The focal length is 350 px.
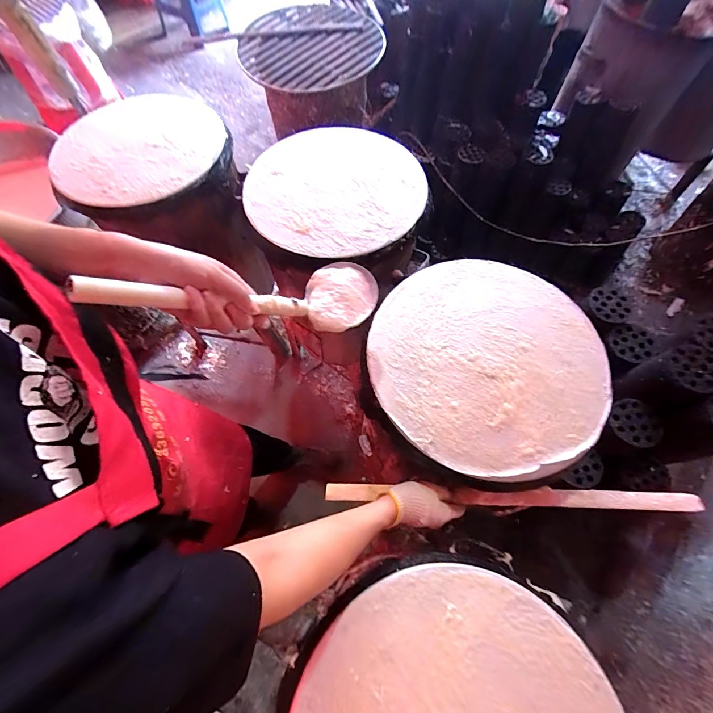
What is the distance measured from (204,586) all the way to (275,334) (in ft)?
3.608

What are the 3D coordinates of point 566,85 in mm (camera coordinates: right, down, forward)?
(857, -1105, 1421)

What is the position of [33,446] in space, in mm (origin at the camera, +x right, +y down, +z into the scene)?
(-202, 56, 220)

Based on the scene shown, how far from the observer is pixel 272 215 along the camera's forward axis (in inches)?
27.58

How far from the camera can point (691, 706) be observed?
2.426 feet

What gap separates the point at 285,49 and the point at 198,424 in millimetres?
972

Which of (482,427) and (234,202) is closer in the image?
(482,427)

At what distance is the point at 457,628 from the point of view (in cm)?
40.8

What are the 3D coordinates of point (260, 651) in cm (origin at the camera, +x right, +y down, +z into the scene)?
(-21.3, 65.7, 77.1)

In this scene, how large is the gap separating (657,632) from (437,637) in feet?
3.265

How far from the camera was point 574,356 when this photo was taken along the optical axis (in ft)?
1.837

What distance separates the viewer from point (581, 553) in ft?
3.837

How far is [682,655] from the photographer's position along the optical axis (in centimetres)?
83.6

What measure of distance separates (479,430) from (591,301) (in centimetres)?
58.7

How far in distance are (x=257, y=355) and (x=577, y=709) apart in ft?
4.511

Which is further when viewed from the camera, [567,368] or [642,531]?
[642,531]

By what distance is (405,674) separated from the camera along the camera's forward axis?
389 mm

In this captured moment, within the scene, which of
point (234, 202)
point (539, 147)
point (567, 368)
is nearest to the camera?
point (567, 368)

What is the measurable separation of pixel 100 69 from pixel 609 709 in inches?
120.58

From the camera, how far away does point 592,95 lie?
51.64 inches

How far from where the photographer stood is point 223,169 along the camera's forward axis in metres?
0.796

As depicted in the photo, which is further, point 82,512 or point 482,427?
point 482,427

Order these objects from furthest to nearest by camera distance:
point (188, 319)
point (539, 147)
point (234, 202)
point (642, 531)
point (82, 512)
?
1. point (539, 147)
2. point (642, 531)
3. point (234, 202)
4. point (188, 319)
5. point (82, 512)
